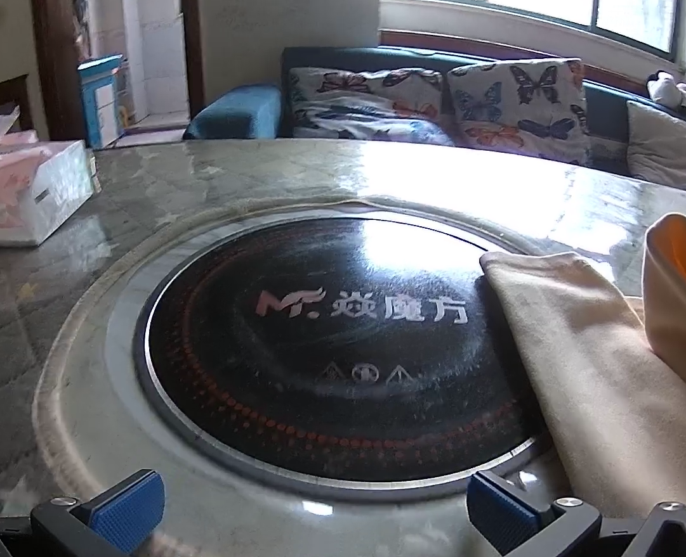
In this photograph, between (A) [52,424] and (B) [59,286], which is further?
(B) [59,286]

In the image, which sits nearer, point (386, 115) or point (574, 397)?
point (574, 397)

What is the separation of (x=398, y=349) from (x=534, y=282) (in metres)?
0.094

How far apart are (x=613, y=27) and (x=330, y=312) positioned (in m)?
3.015

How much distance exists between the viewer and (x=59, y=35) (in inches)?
68.42

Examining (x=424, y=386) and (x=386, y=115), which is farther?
(x=386, y=115)

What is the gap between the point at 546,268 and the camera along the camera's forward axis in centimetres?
27.1

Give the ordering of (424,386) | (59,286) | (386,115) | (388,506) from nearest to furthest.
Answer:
(388,506)
(424,386)
(59,286)
(386,115)

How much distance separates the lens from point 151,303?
0.245 metres

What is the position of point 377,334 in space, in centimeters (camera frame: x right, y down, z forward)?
(1.7, 2.7, 22.6)

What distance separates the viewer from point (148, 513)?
0.109 meters

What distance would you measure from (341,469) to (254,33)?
6.629ft

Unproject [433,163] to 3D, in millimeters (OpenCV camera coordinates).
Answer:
(94, -122, 476)

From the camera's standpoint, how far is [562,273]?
0.266 meters

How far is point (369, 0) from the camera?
1730 millimetres

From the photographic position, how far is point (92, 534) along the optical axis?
0.070 metres

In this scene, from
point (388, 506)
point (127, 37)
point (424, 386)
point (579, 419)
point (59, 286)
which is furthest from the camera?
point (127, 37)

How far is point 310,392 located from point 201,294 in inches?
3.88

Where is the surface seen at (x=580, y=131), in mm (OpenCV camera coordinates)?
(969, -641, 1700)

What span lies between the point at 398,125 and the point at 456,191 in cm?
130.7

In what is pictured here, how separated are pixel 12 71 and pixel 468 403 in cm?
256.5

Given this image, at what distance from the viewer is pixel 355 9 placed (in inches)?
68.76

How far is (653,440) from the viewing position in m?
0.146
